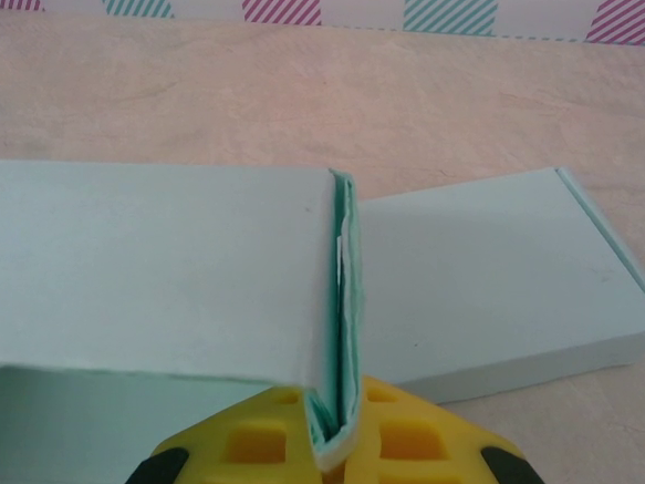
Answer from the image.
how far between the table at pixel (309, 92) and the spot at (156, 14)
~0.254m.
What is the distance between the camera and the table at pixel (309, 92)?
~0.375m.
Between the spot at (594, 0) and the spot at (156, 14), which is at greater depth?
The spot at (156, 14).
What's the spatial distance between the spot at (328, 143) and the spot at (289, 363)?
~0.283m.
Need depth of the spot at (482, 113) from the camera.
~0.343m.
